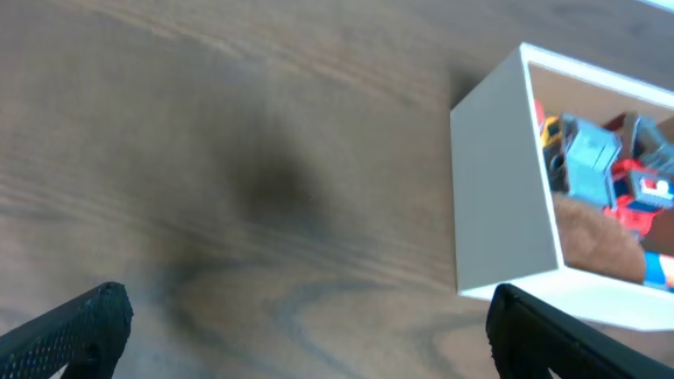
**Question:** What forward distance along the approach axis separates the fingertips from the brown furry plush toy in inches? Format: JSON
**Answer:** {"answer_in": 5.7}

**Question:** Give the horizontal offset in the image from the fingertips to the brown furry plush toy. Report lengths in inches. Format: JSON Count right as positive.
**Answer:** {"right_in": 8.4}

